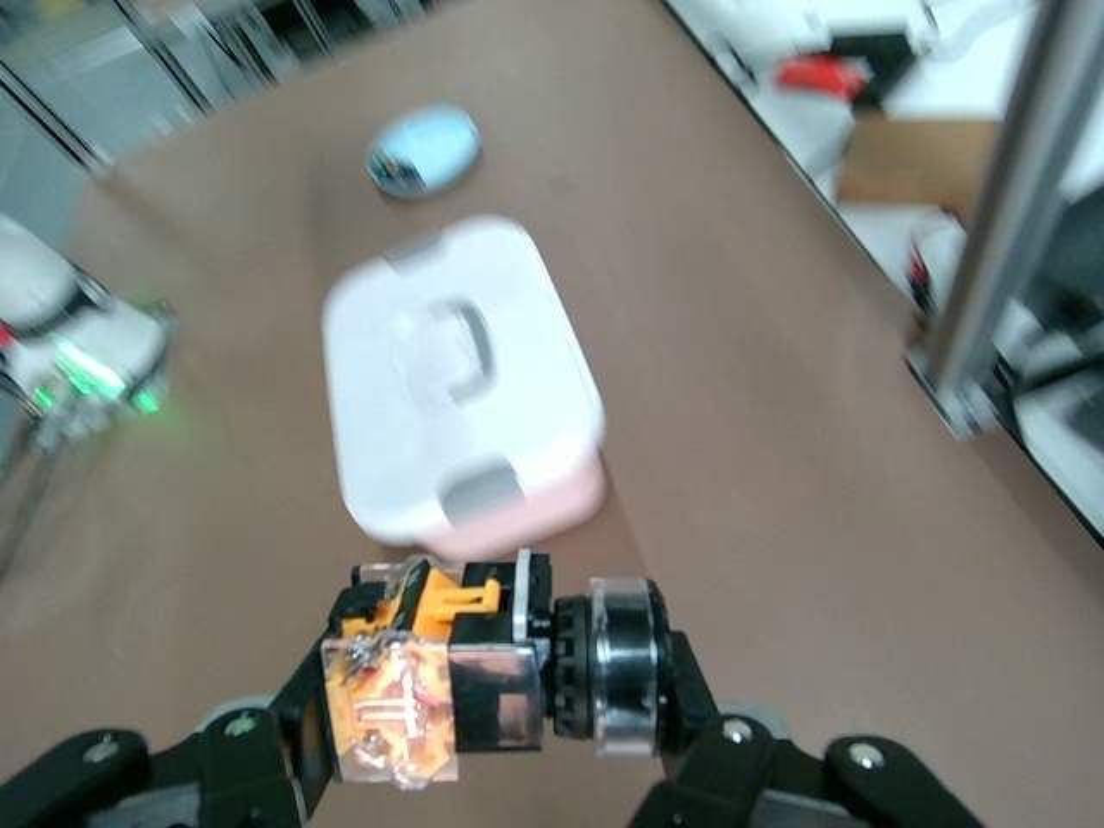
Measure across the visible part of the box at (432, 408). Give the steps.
Physical size: about 23.5 cm
Edge pixels: (335, 449), (579, 347)
Size in the image = sqrt((579 - 335)^2 + (449 - 347)^2) = 264 px
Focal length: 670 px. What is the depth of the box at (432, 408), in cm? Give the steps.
Depth = focal length * physical size / size in the image = 670 * 23.5 / 264 = 59.6 cm
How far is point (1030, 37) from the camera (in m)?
0.372
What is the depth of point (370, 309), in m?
0.681
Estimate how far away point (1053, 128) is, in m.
0.390
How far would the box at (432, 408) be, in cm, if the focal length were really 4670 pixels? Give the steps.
Depth = focal length * physical size / size in the image = 4670 * 23.5 / 264 = 415.7 cm
